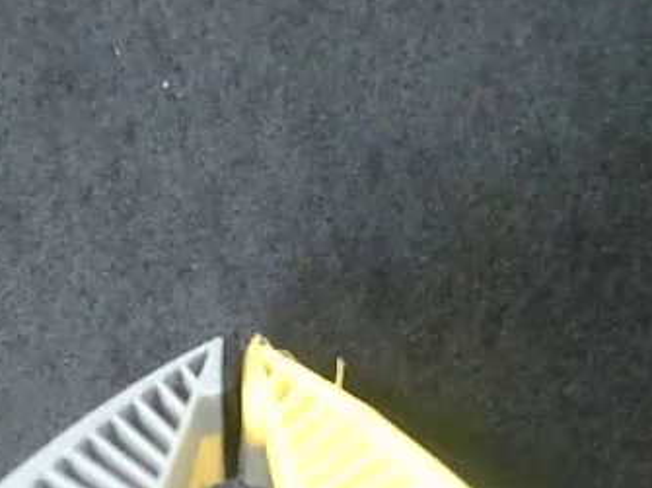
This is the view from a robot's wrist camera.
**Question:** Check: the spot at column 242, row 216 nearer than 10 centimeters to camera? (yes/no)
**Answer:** no

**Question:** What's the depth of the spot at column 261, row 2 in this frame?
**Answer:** approx. 13.4 centimeters

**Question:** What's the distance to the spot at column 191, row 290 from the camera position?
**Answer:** approx. 13.6 centimeters

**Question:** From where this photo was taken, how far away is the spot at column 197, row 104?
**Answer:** approx. 13.6 centimeters

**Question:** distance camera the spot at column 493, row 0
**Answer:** approx. 12.7 centimeters

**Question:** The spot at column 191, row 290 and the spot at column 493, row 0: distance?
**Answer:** approx. 6.2 centimeters

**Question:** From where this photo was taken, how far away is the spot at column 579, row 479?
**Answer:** approx. 12.5 centimeters

